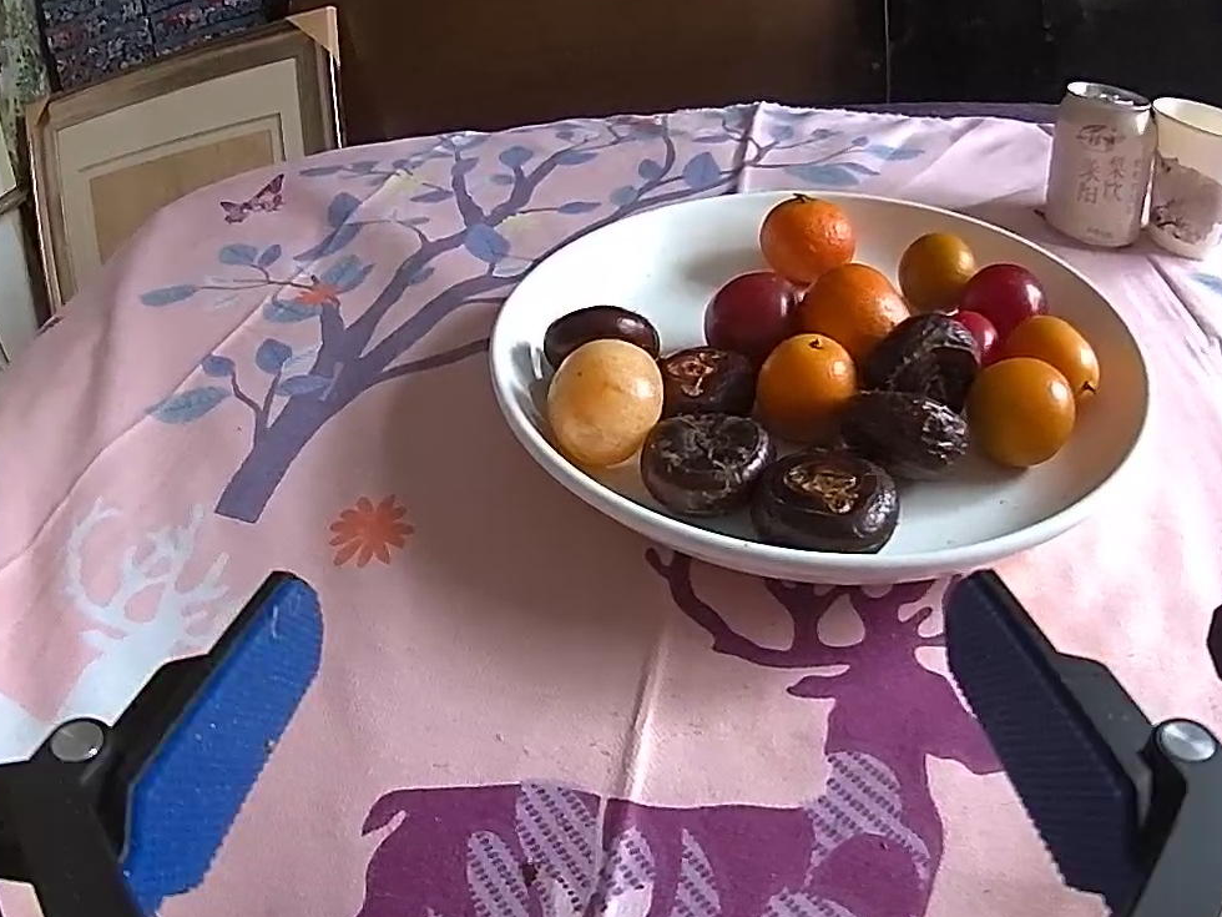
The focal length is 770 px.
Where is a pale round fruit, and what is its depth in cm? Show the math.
Pixel: (604, 404)
Endpoints: (556, 371), (648, 433)
Size in pixels = sqrt((648 - 556)^2 + (433 - 371)^2) = 111 px
Actual size ≈ 3.5 cm
Depth = focal length * actual size / size in pixels = 770 * 3.5 / 111 = 24.3 cm
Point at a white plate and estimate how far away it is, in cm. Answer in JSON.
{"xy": [659, 263], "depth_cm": 36.6}
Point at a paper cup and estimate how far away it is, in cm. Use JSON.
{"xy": [1206, 145], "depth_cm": 32.8}
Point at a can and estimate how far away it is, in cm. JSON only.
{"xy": [1102, 145], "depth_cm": 36.1}
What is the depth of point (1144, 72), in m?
1.028
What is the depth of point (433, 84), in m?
1.133
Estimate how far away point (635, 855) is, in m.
0.157
